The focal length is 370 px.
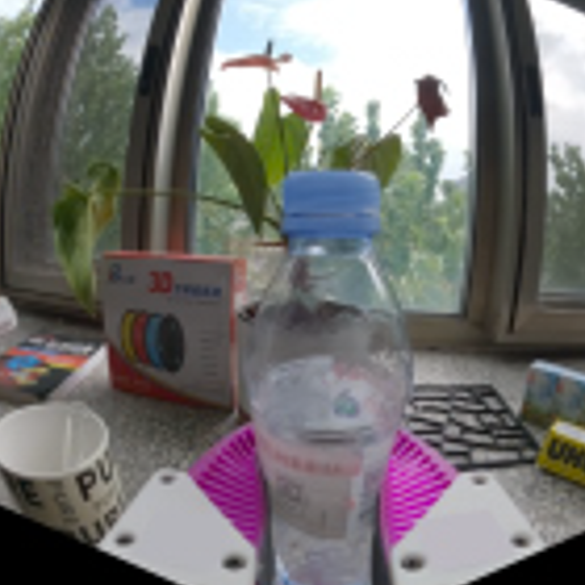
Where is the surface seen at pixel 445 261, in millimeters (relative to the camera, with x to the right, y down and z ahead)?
(338, -69, 762)

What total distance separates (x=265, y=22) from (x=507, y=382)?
3.081 ft

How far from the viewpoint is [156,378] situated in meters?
0.496

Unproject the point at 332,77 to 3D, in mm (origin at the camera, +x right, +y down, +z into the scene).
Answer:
(79, -472, 701)

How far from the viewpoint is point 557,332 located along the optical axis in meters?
0.647

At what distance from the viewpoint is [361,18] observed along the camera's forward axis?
65.9 centimetres

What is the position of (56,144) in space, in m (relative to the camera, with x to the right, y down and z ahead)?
(-0.669, -0.399, 0.792)

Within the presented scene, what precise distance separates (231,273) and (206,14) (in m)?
0.713

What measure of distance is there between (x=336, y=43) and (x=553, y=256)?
71.0 centimetres

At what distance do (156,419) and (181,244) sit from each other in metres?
0.458

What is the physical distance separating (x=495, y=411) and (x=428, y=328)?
308 millimetres

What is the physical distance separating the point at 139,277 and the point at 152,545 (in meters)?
0.451

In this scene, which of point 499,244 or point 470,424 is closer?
point 470,424

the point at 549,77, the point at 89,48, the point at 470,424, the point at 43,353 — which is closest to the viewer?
the point at 470,424

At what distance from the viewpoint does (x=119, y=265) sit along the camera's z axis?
18.81 inches

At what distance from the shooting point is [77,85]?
75.5 centimetres

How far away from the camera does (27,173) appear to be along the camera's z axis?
2.655 feet

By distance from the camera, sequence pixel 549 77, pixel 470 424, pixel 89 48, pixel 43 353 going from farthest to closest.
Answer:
pixel 89 48
pixel 549 77
pixel 43 353
pixel 470 424

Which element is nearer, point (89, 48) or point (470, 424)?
point (470, 424)

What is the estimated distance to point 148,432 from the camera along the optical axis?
41.5 cm

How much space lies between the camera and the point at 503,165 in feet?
2.096

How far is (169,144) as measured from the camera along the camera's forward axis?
0.721m

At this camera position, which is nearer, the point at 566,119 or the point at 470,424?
the point at 470,424
